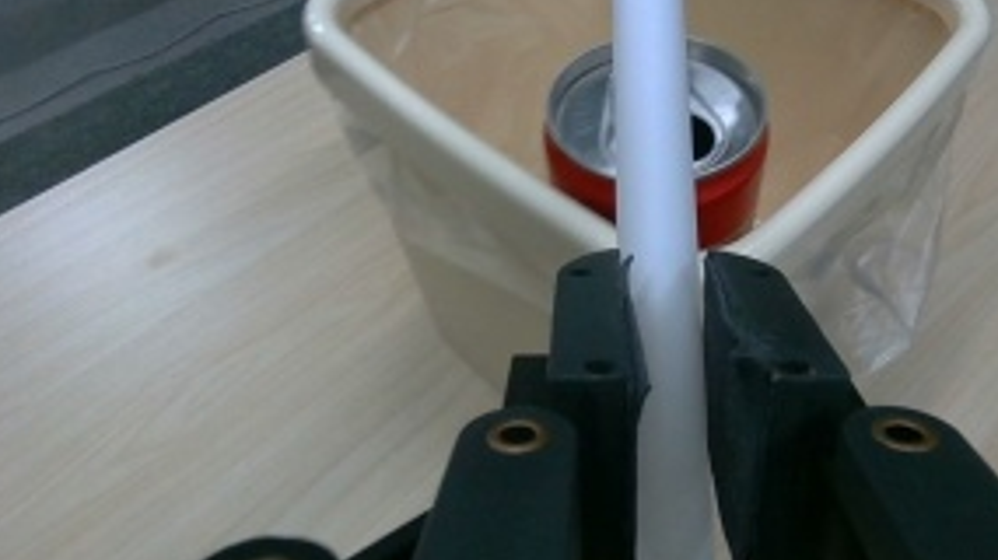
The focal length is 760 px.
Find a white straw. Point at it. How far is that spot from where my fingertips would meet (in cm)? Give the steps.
Where the fingertips would meet: pixel (670, 317), depth ≈ 11.4 cm
White straw: pixel (646, 110), depth ≈ 12.0 cm
Forward = object depth − fingertip depth = 12.0 − 11.4 = 0.6 cm
Right of the fingertips ≈ -0.3 cm
Down from the fingertips ≈ -3.2 cm
Distance = √(forward² + right² + down²) = √(0.6² + (-0.3)² + (-3.2)²) = 3.3 cm
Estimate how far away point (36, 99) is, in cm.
136.3
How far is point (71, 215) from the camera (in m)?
0.368
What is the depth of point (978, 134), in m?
0.403
